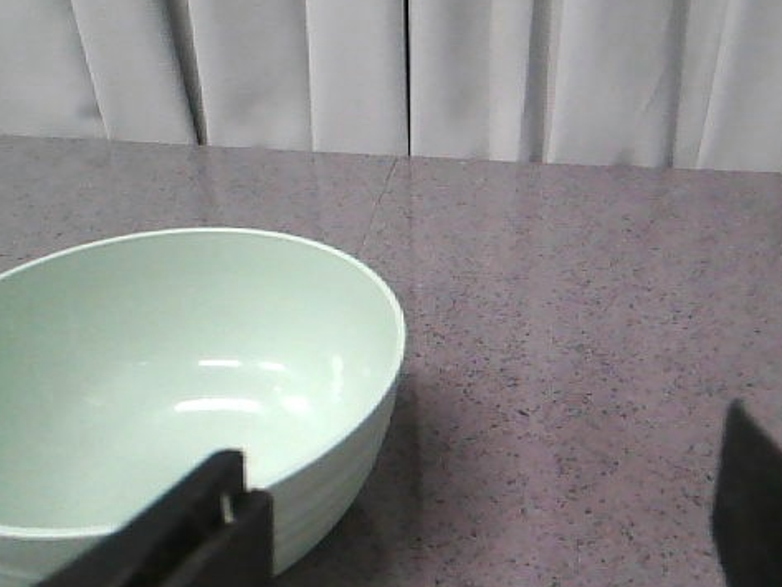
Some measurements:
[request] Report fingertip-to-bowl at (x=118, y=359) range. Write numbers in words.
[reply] Thirty-four centimetres.
